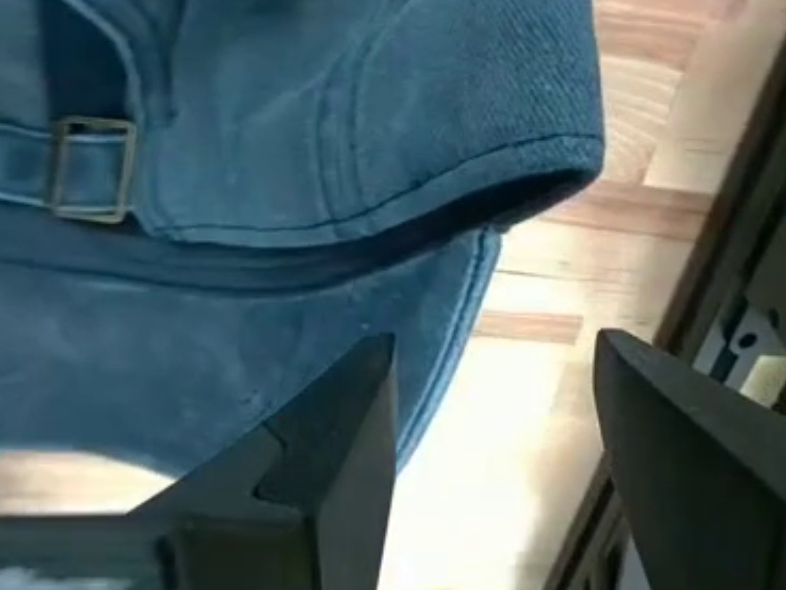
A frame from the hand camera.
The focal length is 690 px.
Measured at the fingertips, my distance to the blue denim hat is nine centimetres.
